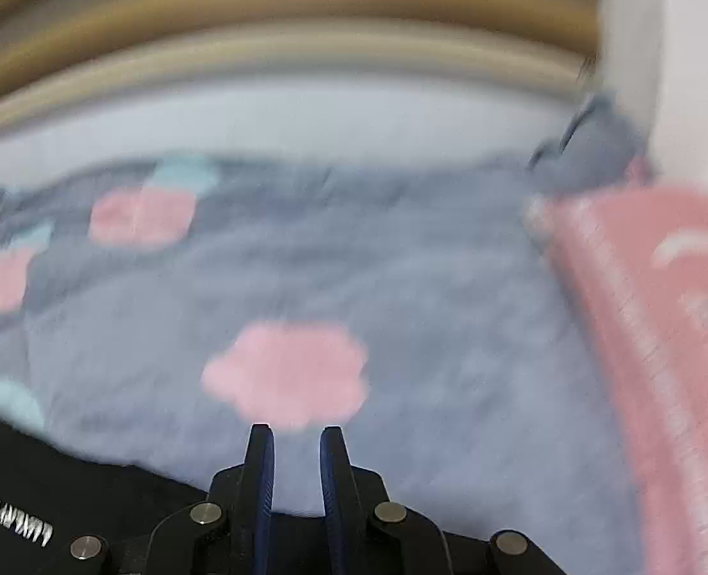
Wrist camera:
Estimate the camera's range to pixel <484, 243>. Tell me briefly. The picture puts pixel <484, 243> at a depth of 59.0 centimetres.
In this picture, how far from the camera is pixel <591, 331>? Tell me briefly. The range from the camera to pixel <591, 331> is 41.2 centimetres.
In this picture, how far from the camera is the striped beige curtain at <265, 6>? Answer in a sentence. The camera's distance to the striped beige curtain at <265, 6> comes out to 58.2 centimetres.
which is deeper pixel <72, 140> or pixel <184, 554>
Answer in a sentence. When pixel <72, 140> and pixel <184, 554> are compared by camera distance, the farther is pixel <72, 140>.
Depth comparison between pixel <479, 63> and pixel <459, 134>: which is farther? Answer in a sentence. Of the pair pixel <479, 63> and pixel <459, 134>, the one farther out is pixel <459, 134>.
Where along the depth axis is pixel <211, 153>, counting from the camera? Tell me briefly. The camera's distance to pixel <211, 153> comes out to 78.1 centimetres.
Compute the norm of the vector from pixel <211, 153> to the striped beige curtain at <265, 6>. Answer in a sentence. Going straight from pixel <211, 153> to the striped beige curtain at <265, 6> covers 34.2 centimetres.
